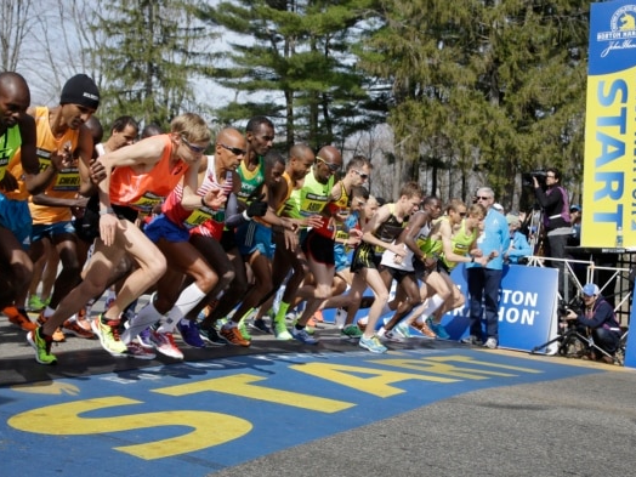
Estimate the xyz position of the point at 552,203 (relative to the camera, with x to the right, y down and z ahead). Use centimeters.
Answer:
(393, -59, 1346)

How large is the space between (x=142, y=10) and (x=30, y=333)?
29.4 m

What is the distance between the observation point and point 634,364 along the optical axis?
11.2 m

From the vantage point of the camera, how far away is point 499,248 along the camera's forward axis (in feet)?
40.9

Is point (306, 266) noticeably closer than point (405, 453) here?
No

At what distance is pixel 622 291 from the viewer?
40.8 feet

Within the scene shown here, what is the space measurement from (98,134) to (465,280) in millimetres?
8200

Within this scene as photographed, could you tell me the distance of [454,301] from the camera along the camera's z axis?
1272 cm

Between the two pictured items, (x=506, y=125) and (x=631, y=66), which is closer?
(x=631, y=66)

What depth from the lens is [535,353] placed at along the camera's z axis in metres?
12.0

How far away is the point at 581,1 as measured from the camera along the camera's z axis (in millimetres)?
28991

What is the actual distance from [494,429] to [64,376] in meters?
3.20

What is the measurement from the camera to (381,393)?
658 cm

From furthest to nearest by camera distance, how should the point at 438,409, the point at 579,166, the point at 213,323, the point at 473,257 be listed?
the point at 579,166
the point at 473,257
the point at 213,323
the point at 438,409

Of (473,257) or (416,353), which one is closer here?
(416,353)

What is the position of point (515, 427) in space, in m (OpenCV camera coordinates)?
(1.38, 1.33, 5.65)

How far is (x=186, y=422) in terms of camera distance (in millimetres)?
5042

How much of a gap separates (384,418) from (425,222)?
520 centimetres

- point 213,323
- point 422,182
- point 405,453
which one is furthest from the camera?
point 422,182

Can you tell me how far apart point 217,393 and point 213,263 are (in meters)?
1.89

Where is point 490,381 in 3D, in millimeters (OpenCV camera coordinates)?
(1713, 1418, 7964)

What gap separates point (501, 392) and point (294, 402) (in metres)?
2.22

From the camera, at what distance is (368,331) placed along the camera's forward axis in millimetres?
9980
